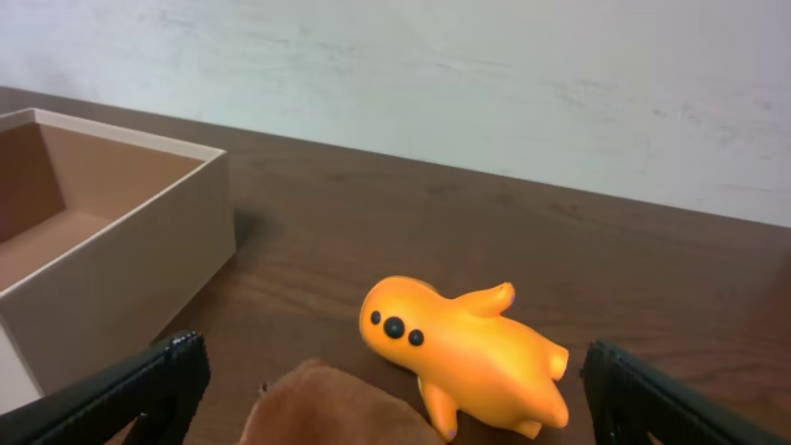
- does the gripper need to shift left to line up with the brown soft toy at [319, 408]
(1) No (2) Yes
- (2)
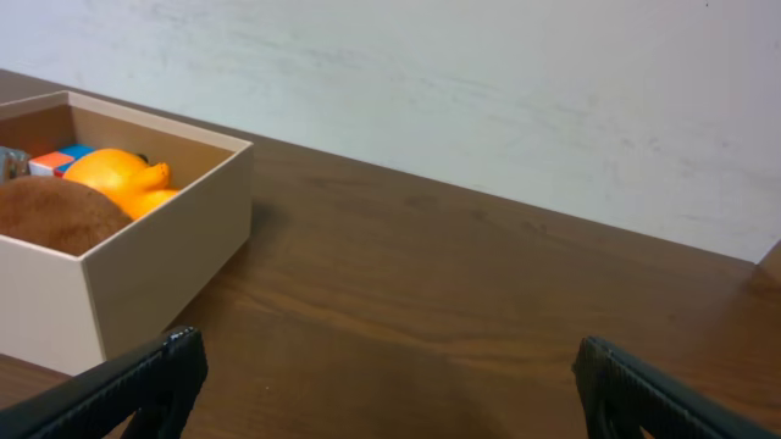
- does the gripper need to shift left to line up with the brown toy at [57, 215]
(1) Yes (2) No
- (1)
